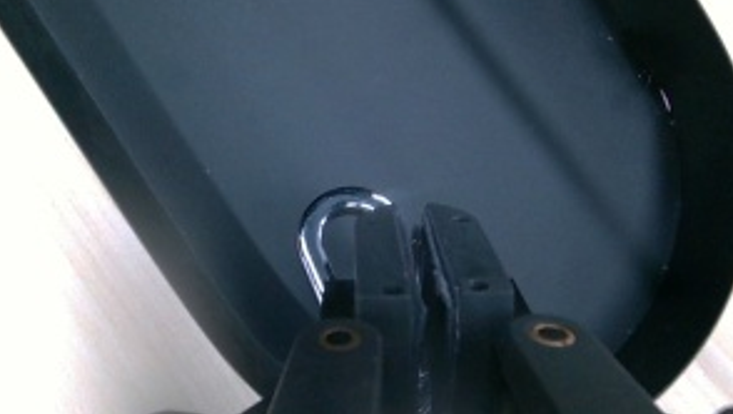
Operator: Along the viewing direction, how far away is the black oval tray at (709, 133) in inches? No need to be exact. Just the number.
Robot: 6
Operator: Could you work out the distance between the black oval tray at (709, 133) and the point at (178, 375) in inches? No need to be exact. Just the number.
Robot: 7
Operator: Estimate depth: the point at (185, 193). (in inches) No need to be exact. Just the number.
Robot: 6
Operator: Which sits closer to the camera, the point at (365, 300) or the point at (435, 120), in this frame?
Robot: point at (365, 300)
